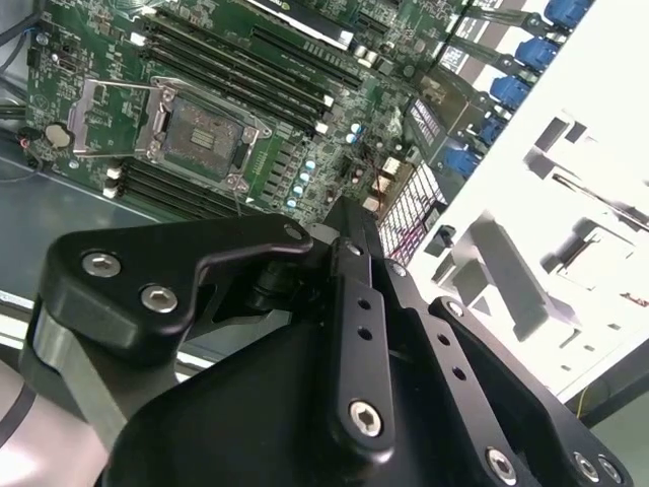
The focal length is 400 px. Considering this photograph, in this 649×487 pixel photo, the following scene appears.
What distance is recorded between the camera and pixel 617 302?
0.445m

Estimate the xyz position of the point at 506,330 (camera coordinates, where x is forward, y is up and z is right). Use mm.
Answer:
(466, -104, 214)

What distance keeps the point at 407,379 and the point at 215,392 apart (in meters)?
0.043

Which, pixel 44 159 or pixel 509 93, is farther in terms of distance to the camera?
pixel 44 159

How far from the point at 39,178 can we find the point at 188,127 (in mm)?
145

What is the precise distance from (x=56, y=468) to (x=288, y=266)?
41.3 cm

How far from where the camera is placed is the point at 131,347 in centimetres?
6.7

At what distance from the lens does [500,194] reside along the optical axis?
37.4 centimetres

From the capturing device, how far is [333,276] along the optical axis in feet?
0.346

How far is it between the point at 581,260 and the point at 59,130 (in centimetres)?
49.3

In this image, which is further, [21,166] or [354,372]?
[21,166]

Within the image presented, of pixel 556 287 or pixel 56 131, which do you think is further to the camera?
pixel 556 287

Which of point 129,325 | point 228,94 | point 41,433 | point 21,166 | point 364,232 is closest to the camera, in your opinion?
point 129,325

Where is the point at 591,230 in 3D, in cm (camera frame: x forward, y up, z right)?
(37.8, 0.9, 25.5)

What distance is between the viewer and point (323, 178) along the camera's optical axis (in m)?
0.359

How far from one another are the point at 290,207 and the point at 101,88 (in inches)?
7.21

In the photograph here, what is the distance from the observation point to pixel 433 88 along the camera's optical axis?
0.261 meters

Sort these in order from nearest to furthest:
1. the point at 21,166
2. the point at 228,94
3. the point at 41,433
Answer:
1. the point at 228,94
2. the point at 21,166
3. the point at 41,433

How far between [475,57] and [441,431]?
235 mm

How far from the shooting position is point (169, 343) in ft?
0.227

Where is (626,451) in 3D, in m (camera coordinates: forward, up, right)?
(1.677, -0.891, 1.278)

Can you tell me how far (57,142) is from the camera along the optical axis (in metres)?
0.342

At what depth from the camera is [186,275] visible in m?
0.080
